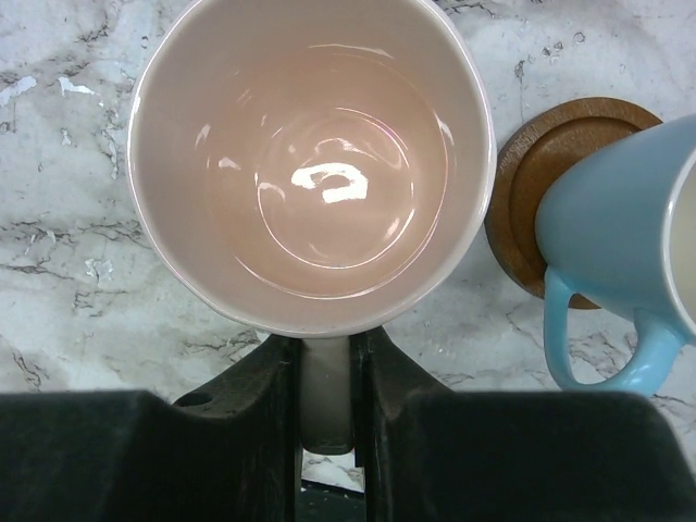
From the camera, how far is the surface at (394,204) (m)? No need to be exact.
It's about 0.14 metres away.
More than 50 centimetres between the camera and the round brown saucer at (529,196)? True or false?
False
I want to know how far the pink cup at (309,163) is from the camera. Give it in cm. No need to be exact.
Maybe 14 centimetres.
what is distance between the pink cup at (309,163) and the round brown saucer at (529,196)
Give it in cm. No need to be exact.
The distance is about 13 centimetres.
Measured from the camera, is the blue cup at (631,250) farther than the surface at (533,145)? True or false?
False
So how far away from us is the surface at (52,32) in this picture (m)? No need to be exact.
Looks like 0.21 metres.
